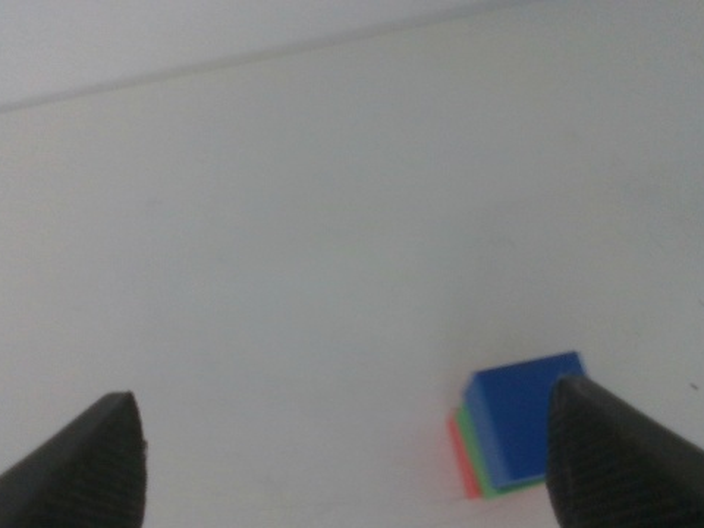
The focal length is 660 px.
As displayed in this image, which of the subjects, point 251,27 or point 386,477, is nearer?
point 386,477

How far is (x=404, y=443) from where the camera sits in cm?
44.7

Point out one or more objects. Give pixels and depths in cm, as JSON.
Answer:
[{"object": "blue cube", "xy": [524, 418], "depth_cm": 30.8}]

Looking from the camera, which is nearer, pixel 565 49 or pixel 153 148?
pixel 153 148

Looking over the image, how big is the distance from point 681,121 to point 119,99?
46.5 cm

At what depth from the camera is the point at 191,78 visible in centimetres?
56.9

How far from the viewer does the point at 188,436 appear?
0.453 m

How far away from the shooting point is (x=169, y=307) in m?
0.489

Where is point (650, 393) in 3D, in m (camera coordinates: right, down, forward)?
(0.202, 0.088, 0.458)

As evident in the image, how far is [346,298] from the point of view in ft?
1.607

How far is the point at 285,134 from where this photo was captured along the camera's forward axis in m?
0.549

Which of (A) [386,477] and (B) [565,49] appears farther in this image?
(B) [565,49]

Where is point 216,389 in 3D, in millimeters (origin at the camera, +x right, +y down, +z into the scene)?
(-96, 88, 466)

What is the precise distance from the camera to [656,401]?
456 mm

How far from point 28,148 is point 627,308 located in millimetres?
484

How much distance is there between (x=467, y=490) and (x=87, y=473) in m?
0.374

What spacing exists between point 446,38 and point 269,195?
0.214 metres

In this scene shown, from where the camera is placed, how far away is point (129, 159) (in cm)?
53.8
